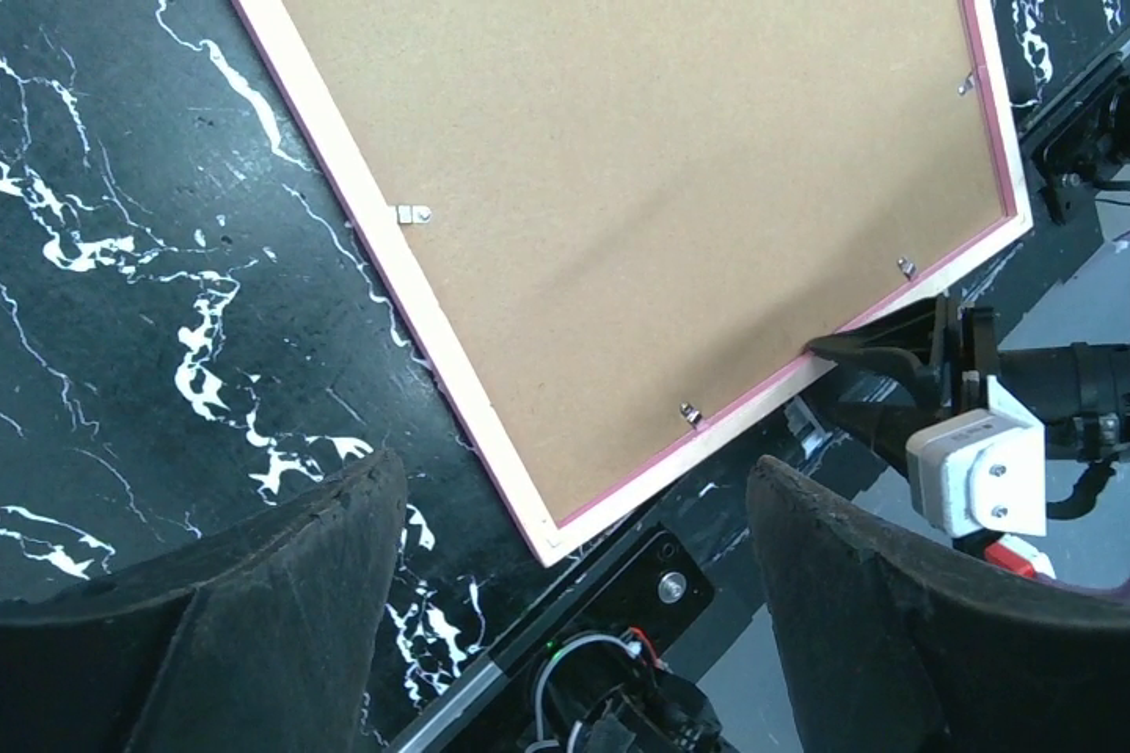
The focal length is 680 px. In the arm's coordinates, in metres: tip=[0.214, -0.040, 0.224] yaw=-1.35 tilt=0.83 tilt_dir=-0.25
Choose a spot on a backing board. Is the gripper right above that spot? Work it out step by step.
Backing board: pixel (686, 163)
Going straight down, the gripper lands at: (389, 360)
Error right in the image ≈ 0.168 m
Error up in the image ≈ 0.105 m
Image right, in the arm's axes = (cos(yaw), sin(yaw)) = (cos(-1.35), sin(-1.35)) = (0.219, -0.976)
Image up, in the arm's axes = (-sin(yaw), cos(yaw)) = (0.976, 0.219)
Move = error right * image right + error up * image up = 0.168 * (0.219, -0.976) + 0.105 * (0.976, 0.219) = (0.139, -0.141) m
Goal = tip + move = (0.214, -0.040) + (0.139, -0.141) = (0.353, -0.181) m
Distance to move = sqrt(0.139^2 + (-0.141)^2) = 0.198 m
Lined up (within 0.02 m)? 0.198 >= 0.02, so no
